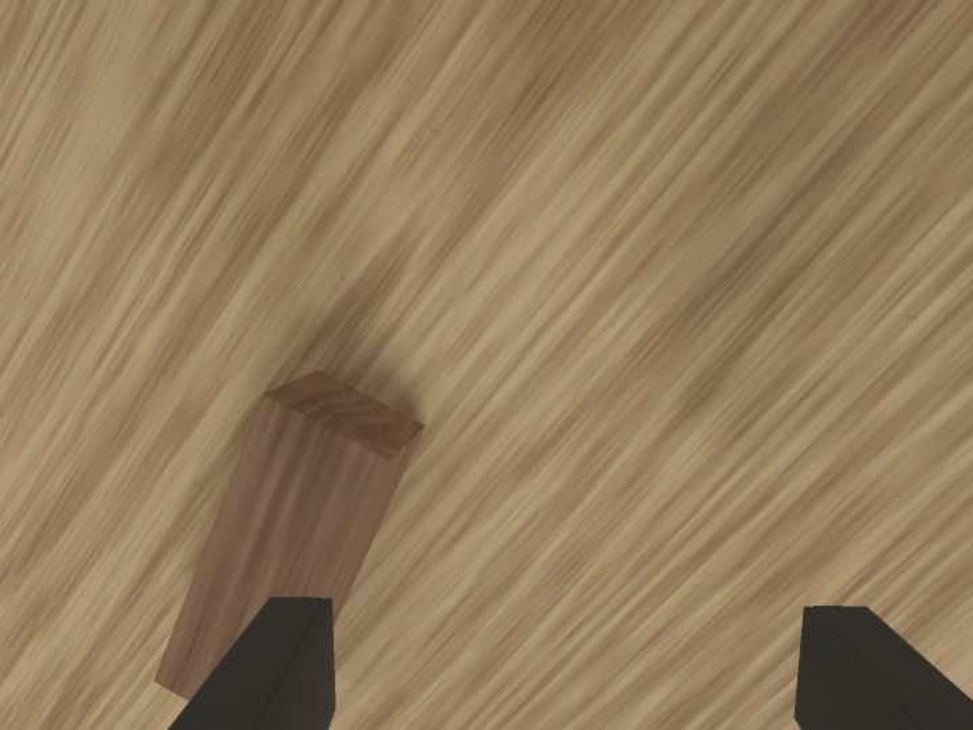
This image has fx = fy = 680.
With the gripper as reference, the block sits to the left.
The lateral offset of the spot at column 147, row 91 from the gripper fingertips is 9.1 centimeters to the left.
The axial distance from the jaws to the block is 3.8 centimeters.
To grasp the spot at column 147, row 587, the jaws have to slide left.
